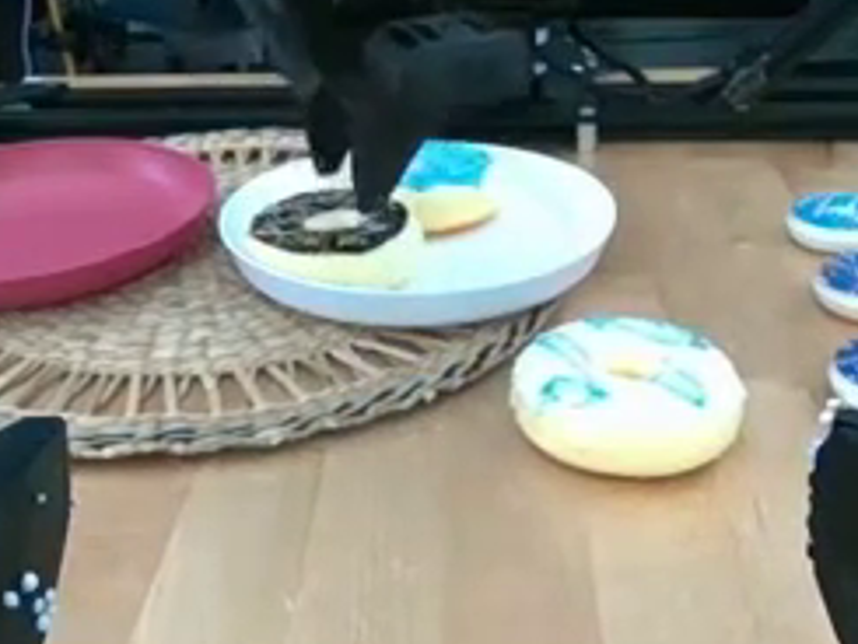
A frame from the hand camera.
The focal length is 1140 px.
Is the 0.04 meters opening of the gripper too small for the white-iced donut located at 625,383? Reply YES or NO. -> YES
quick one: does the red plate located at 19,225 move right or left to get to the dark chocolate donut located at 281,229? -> right
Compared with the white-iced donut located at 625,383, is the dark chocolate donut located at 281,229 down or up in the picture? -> up
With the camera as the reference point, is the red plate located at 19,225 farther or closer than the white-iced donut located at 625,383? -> farther
